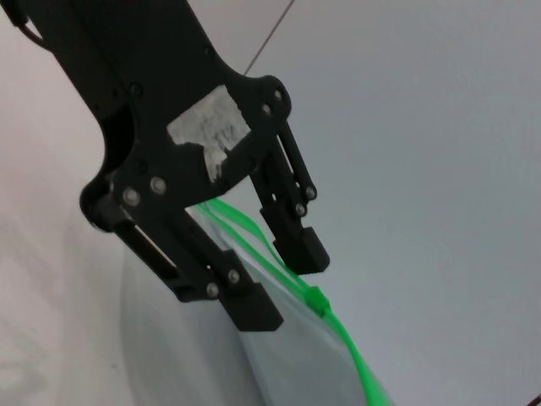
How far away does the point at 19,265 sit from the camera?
1.031ft

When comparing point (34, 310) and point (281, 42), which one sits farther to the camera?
point (281, 42)

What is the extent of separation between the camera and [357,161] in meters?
0.497

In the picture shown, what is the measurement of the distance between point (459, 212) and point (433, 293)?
0.073 m

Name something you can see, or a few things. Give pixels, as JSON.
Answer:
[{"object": "zipper", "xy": [317, 300]}]

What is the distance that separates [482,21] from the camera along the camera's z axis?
0.435 meters

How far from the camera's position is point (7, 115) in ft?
1.254

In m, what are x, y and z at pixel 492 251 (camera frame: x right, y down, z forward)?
(0.173, 0.038, 0.412)

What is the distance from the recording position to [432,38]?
46.0 centimetres

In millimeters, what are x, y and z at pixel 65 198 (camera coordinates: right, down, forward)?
(-153, -4, 374)

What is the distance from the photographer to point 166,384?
1.108ft

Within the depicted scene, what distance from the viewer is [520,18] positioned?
0.416 meters

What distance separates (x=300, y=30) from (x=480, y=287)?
0.320 metres

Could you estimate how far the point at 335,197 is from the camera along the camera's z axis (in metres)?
0.511

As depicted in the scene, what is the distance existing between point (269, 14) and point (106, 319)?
1.265ft

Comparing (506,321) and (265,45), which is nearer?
(506,321)

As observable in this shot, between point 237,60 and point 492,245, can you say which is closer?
point 492,245

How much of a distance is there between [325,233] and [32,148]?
0.275m
